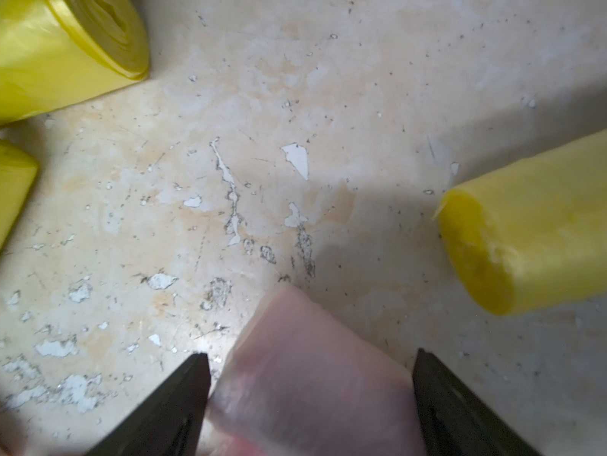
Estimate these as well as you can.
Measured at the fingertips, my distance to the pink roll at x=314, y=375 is 0.011m.
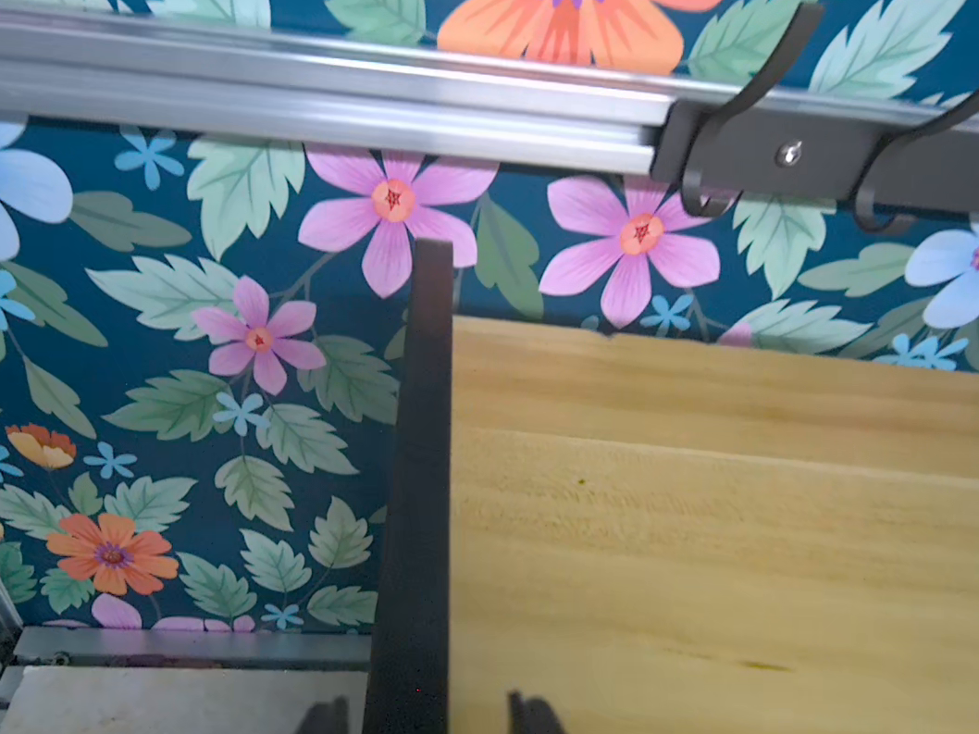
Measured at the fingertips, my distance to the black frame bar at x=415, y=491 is 0.043m.
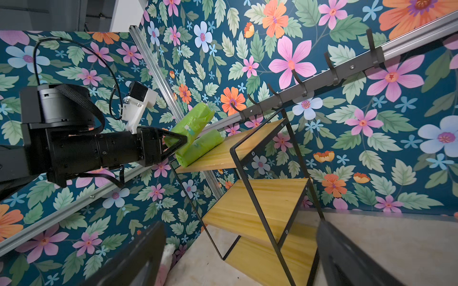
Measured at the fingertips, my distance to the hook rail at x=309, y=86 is 0.431m.
